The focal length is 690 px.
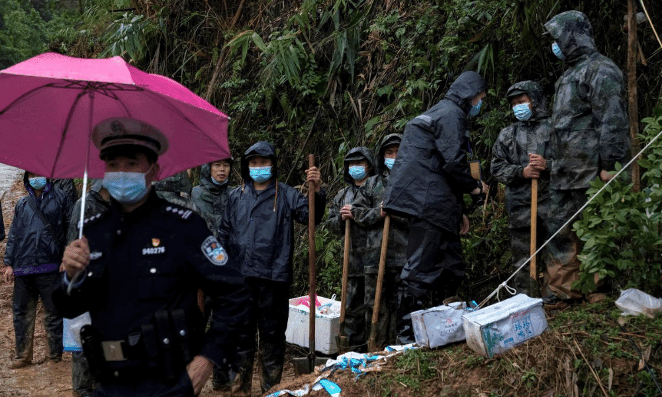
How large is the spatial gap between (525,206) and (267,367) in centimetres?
278

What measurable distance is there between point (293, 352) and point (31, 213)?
133 inches

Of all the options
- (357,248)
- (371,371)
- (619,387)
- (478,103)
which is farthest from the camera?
(357,248)

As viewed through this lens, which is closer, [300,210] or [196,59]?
[300,210]

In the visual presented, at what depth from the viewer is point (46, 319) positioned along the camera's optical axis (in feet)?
25.7

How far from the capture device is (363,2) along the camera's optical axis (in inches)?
384

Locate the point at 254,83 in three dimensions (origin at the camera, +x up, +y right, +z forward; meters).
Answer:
(1.82, -1.21, 10.87)

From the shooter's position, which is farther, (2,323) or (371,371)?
(2,323)

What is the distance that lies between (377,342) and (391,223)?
1.13 m

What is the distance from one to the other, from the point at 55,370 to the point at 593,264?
5818 millimetres

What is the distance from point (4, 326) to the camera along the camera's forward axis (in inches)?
381

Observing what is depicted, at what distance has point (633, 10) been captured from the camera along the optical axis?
491cm

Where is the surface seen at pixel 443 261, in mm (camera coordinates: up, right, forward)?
(-511, 908, 5574)

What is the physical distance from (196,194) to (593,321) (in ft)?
14.4

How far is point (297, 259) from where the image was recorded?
347 inches

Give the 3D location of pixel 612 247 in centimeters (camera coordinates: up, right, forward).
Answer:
(-32, 184, 452)

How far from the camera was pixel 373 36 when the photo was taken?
9320 mm

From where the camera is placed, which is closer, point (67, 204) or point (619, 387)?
point (619, 387)

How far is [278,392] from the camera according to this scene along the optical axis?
5.09 metres

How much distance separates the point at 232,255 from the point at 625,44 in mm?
4415

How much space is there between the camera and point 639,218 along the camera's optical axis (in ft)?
14.5

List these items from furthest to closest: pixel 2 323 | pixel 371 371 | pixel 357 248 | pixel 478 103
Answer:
pixel 2 323 > pixel 357 248 > pixel 478 103 > pixel 371 371

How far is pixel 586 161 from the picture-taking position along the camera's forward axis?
539 centimetres
